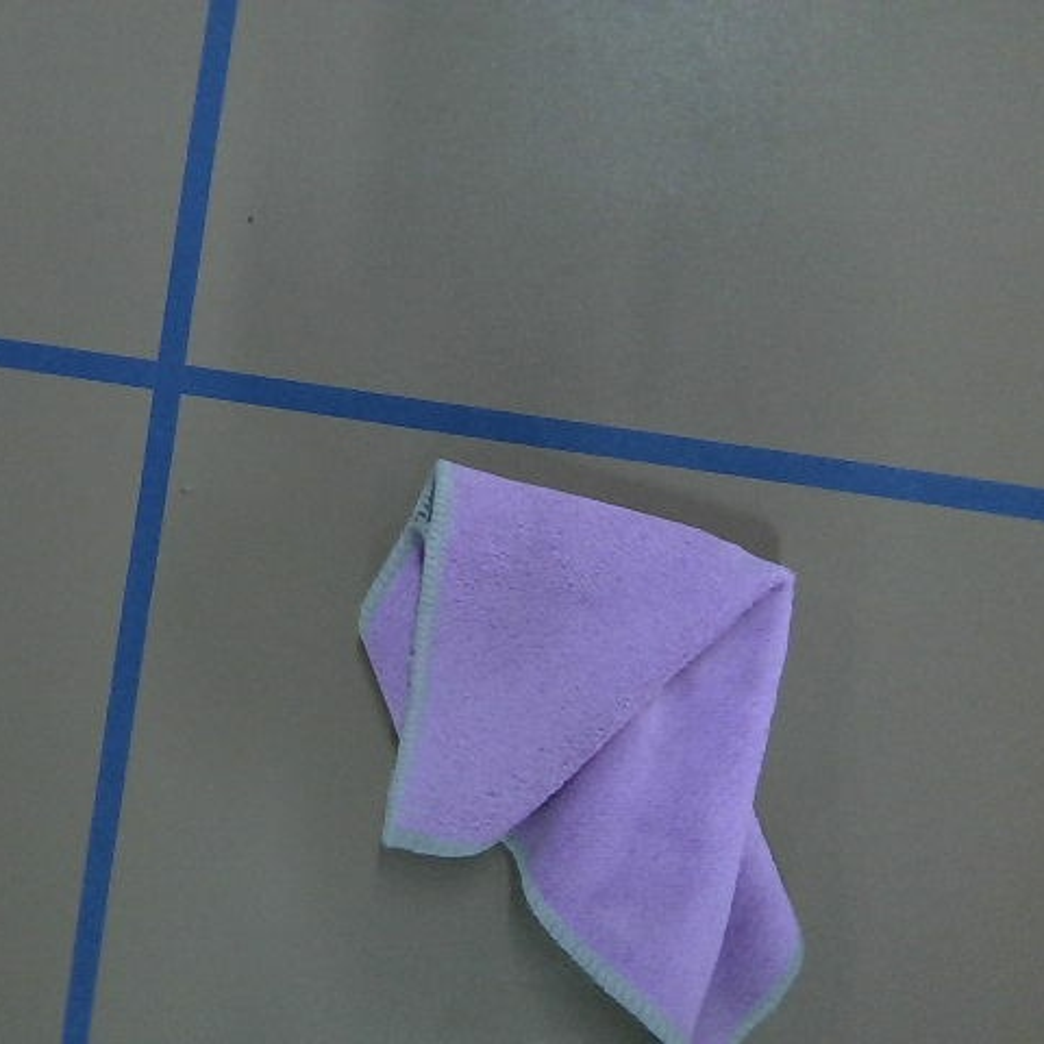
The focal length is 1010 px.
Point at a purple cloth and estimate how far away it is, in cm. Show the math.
Location: (575, 653)
Endpoints: (575, 496), (584, 966)
Span in pixels = √((584 - 575)² + (966 - 496)²) = 470 px
Physical span ≈ 14.1 cm
Distance = focal length · physical span / span in pixels = 1010 · 14.1 / 470 = 30.3 cm
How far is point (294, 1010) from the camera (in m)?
0.35
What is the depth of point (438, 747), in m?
0.32
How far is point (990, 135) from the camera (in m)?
0.31
